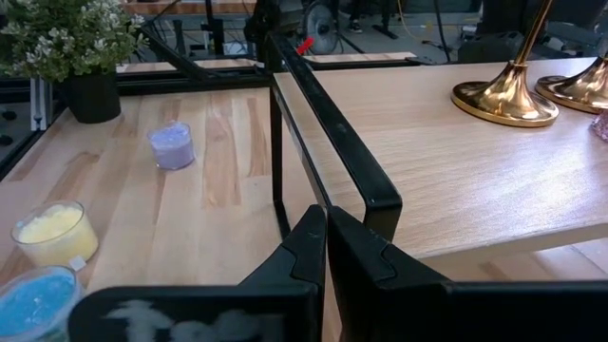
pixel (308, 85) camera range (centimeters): 15.5
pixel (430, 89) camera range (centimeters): 23.9
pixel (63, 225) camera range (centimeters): 25.6
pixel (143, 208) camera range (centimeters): 33.0
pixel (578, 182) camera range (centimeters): 15.0
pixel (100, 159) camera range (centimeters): 39.9
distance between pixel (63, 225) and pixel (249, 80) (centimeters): 41.2
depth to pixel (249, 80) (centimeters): 59.3
